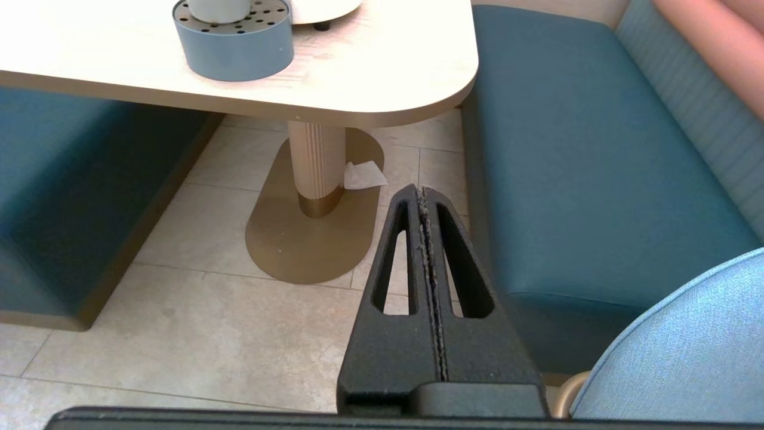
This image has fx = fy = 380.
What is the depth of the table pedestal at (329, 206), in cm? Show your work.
Physical span ≈ 37.9 cm
Endpoints: (260, 195), (375, 214)
Span in the image = √((375 - 260)² + (214 - 195)²) = 117 px
Depth = focal length × physical span / span in the image = 380 × 37.9 / 117 = 123.1 cm
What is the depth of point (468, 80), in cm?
45.2
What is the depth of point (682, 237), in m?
0.685
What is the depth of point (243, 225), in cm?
115.0
